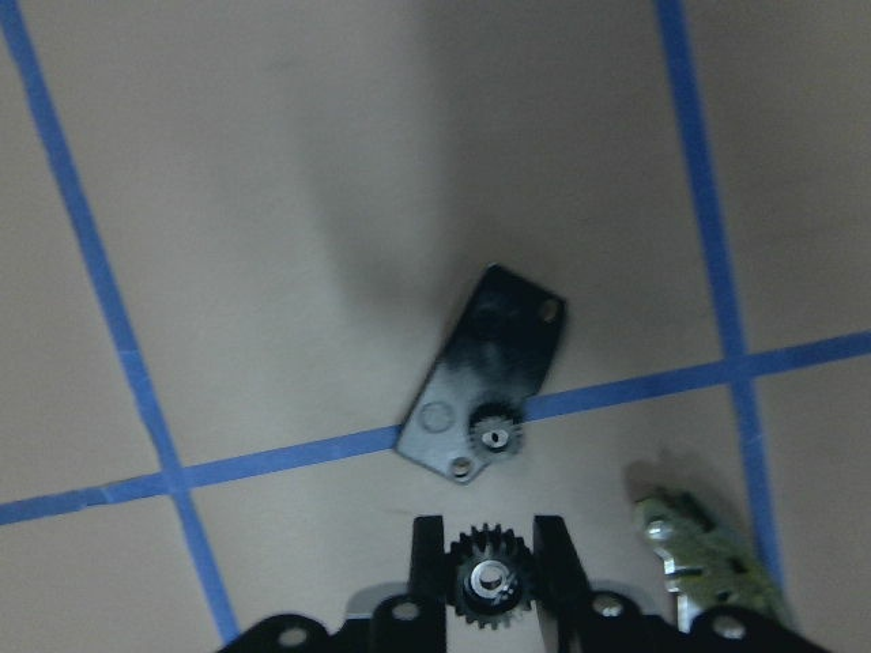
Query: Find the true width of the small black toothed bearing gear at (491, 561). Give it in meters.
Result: 0.016 m
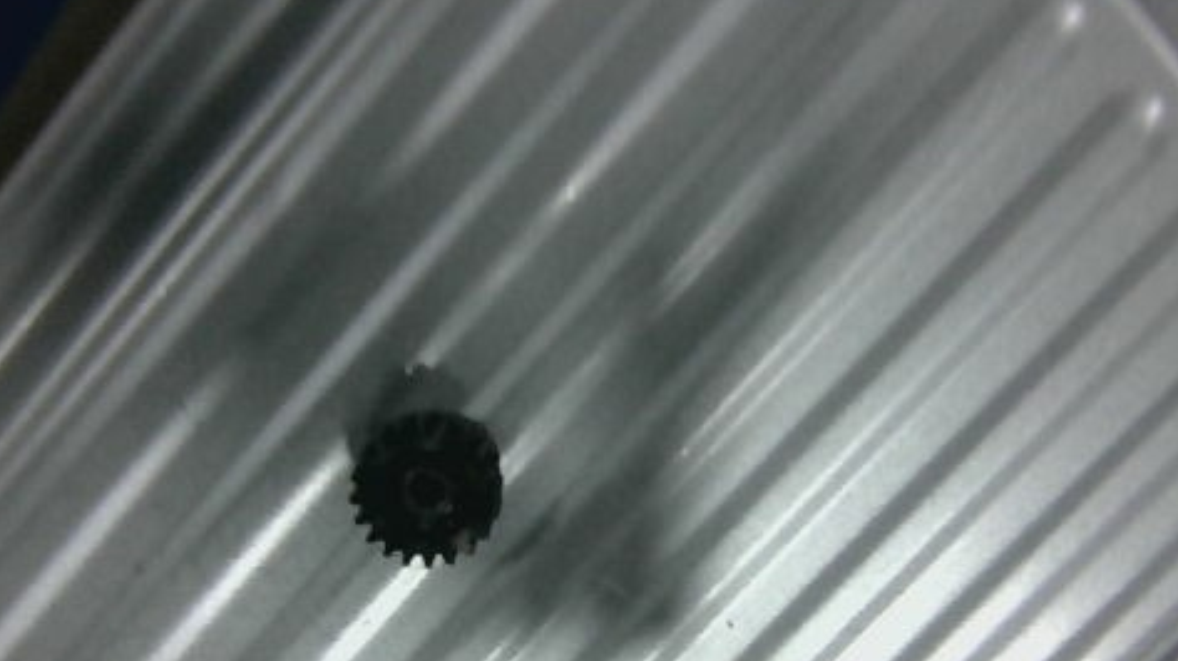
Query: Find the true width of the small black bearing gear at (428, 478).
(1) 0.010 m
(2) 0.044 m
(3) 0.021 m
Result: (3) 0.021 m
